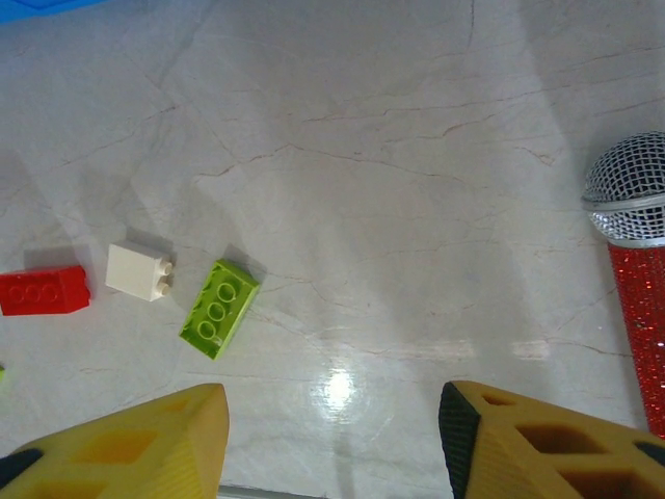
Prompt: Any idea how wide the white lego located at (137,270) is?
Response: It's about 0.042 m across.

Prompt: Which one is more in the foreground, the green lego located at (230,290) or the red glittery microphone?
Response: That would be the red glittery microphone.

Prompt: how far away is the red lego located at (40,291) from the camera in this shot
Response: 0.293 m or so.

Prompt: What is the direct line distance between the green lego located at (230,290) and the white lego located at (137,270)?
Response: That's roughly 0.066 m.

